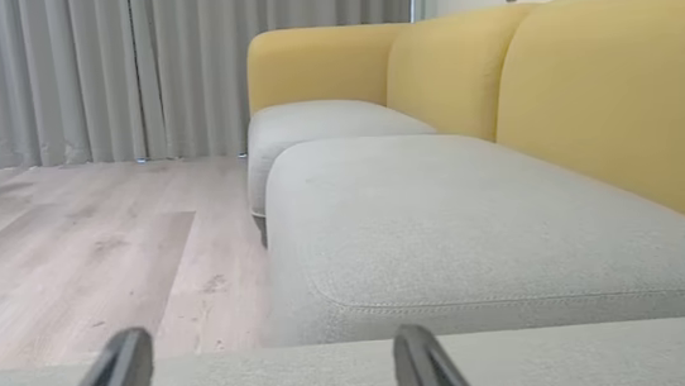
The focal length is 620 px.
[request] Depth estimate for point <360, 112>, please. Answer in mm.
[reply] 2349
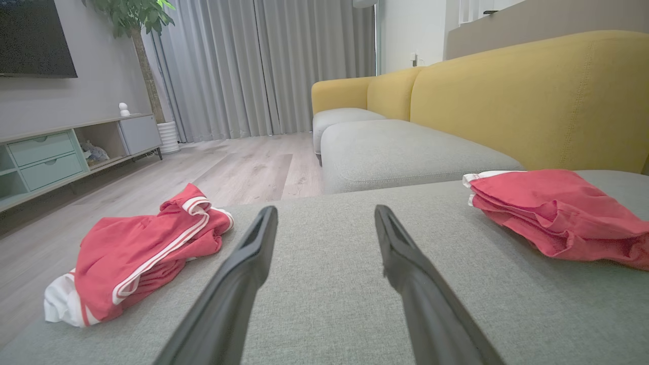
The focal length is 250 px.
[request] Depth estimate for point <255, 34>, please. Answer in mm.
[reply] 3256
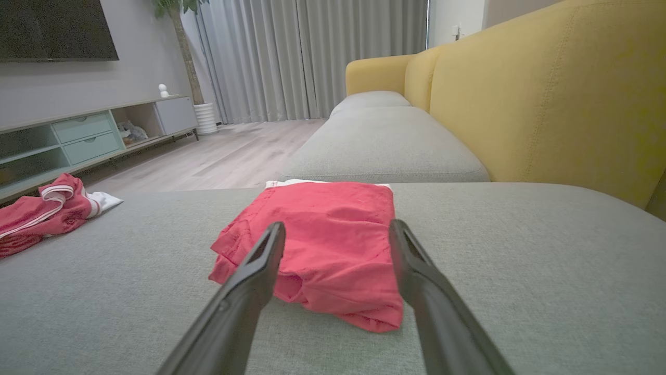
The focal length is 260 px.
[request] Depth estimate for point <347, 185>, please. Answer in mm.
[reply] 293
